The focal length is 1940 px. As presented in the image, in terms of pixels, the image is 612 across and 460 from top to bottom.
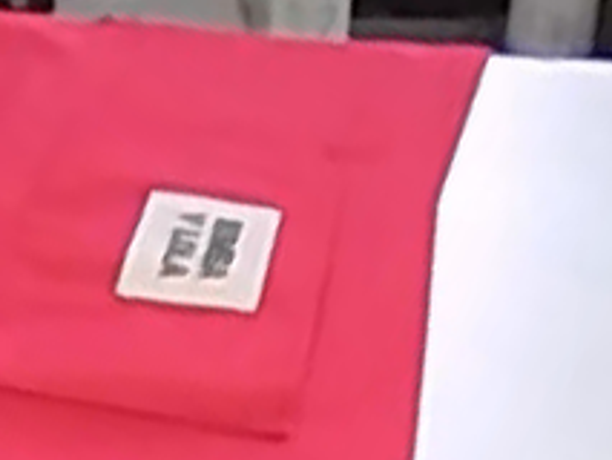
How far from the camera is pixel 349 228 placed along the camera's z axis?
500mm

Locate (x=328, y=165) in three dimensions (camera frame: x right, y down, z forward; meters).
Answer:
(0.006, -0.017, 0.524)

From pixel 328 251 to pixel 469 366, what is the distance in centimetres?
8.1

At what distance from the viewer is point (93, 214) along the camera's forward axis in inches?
19.45

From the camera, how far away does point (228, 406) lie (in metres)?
0.432

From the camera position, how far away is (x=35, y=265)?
1.540 feet

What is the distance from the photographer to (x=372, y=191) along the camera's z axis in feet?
1.699

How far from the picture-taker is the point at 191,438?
1.394 feet

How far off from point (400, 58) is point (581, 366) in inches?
5.27

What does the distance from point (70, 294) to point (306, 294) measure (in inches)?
2.23

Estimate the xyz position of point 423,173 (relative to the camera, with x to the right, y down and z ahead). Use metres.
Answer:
(0.033, -0.015, 0.537)

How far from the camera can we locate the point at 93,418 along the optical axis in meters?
0.426

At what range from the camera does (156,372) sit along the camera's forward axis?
440 millimetres

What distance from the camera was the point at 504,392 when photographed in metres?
0.542

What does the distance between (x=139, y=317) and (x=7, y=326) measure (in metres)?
0.032

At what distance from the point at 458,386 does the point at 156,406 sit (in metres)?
0.146

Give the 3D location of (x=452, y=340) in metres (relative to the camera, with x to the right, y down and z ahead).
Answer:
(0.042, 0.032, 0.557)

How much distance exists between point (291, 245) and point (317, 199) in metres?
0.022
